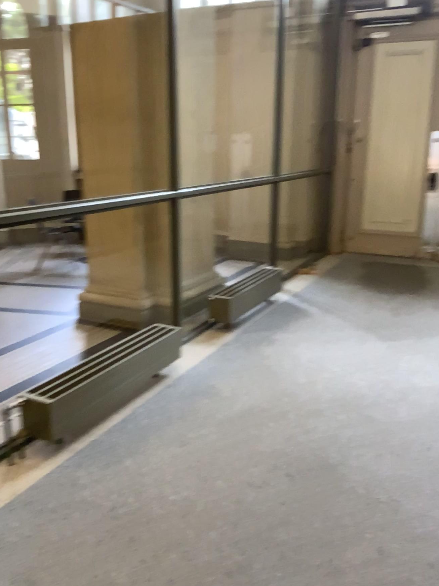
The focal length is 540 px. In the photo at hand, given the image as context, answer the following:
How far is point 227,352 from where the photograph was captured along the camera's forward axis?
3.98m

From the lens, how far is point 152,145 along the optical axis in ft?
14.2

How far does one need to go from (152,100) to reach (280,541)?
337 cm

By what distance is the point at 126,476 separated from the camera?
248 centimetres

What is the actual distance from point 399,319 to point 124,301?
2.37m

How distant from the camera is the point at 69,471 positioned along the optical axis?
2519 millimetres

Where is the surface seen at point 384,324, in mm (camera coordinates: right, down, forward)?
(1386, 268, 4553)

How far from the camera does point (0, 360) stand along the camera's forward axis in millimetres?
3871

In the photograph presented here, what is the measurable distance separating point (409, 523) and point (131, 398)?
169 cm

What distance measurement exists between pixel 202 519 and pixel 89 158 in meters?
3.14

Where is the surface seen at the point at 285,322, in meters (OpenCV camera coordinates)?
(0.57, 0.25, 4.63)

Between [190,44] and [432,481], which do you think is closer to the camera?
[432,481]

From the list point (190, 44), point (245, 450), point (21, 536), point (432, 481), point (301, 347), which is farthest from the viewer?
point (190, 44)

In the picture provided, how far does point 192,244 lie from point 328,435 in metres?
2.56

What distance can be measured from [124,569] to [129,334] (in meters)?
1.85

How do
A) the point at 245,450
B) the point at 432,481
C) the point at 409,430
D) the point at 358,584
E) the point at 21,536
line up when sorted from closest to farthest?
1. the point at 358,584
2. the point at 21,536
3. the point at 432,481
4. the point at 245,450
5. the point at 409,430

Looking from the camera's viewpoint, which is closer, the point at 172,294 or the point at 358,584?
the point at 358,584

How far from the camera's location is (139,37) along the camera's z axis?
4107 millimetres

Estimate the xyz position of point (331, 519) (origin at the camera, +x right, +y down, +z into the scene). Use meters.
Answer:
(0.45, 0.92, 2.20)

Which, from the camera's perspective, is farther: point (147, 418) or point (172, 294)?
point (172, 294)

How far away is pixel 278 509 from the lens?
88.9 inches

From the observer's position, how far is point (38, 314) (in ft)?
15.8

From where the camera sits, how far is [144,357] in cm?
321
